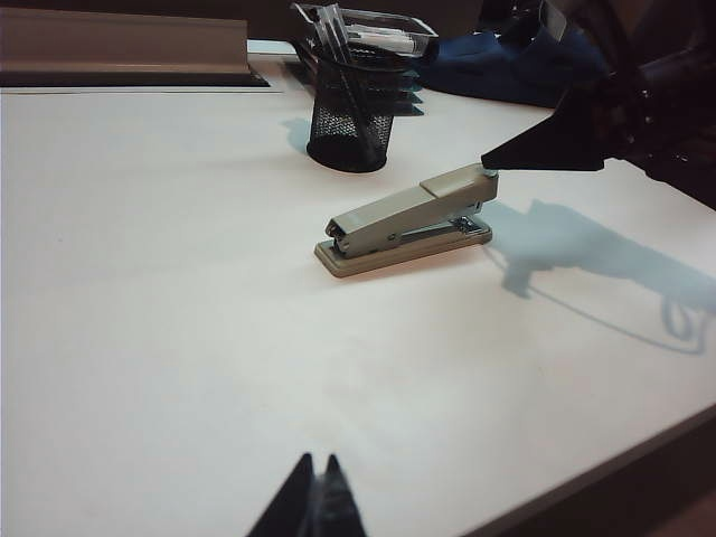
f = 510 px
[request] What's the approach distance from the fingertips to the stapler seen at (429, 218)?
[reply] ~28.8 centimeters
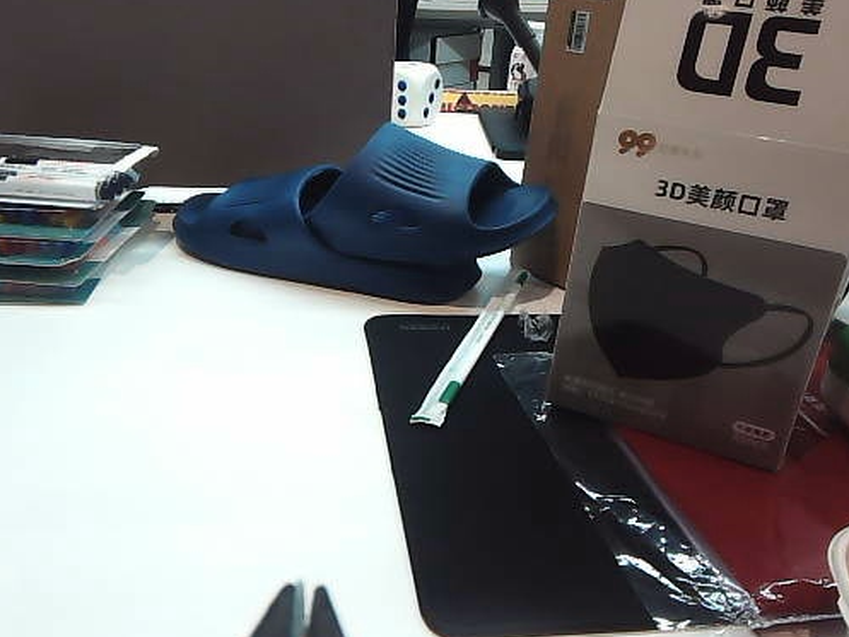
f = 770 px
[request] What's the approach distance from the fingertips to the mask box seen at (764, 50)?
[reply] ~28.7 centimeters
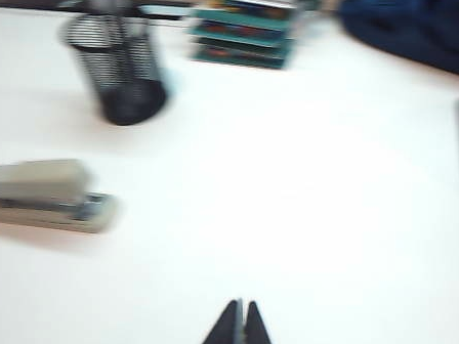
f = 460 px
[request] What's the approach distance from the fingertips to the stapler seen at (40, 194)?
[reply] ~23.8 centimeters
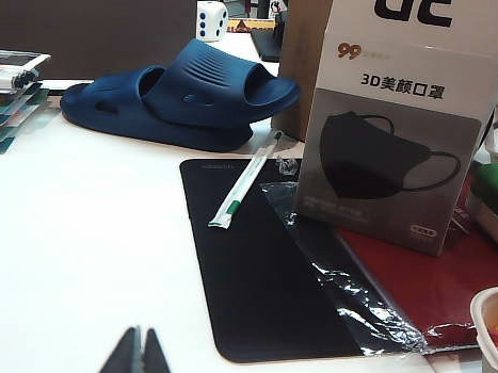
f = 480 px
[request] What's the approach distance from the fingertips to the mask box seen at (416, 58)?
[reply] ~27.6 centimeters
